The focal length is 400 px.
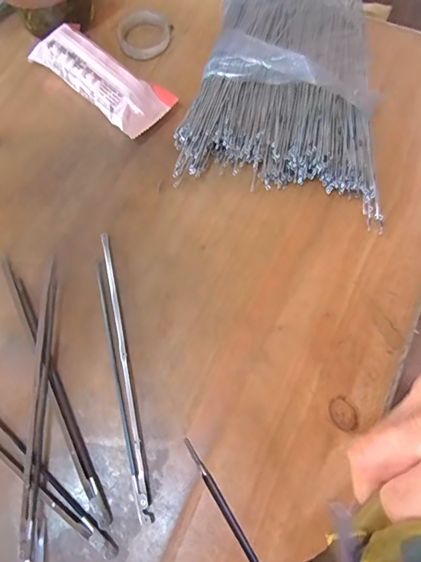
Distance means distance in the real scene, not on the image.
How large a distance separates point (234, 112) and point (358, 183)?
10.7 cm

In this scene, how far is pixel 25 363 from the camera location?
0.264 metres

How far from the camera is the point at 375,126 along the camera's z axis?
313mm

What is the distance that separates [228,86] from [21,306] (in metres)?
0.225

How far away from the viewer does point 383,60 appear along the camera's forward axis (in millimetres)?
344

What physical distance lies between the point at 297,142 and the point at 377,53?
124 millimetres

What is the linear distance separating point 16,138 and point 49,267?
0.121 m

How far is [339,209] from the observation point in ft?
0.986

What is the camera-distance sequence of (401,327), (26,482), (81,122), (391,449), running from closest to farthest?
(391,449), (26,482), (401,327), (81,122)

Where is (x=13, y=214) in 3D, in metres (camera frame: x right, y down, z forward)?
(-0.149, -0.051, 0.304)

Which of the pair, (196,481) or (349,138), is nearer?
(196,481)

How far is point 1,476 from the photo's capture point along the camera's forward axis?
0.795 feet

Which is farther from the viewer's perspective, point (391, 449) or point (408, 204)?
point (408, 204)

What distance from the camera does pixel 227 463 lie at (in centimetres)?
24.2

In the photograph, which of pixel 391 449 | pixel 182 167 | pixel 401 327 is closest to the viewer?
pixel 391 449

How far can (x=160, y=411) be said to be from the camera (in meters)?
0.253

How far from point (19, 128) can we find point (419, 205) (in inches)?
12.74

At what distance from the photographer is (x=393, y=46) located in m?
0.354

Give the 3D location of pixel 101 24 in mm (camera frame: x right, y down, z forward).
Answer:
(-103, -243, 380)

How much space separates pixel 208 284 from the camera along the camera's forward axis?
284 mm

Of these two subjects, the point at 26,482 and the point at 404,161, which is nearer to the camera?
the point at 26,482

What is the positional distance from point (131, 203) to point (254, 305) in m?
0.121

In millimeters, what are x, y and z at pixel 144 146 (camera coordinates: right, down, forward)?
(-54, -110, 329)
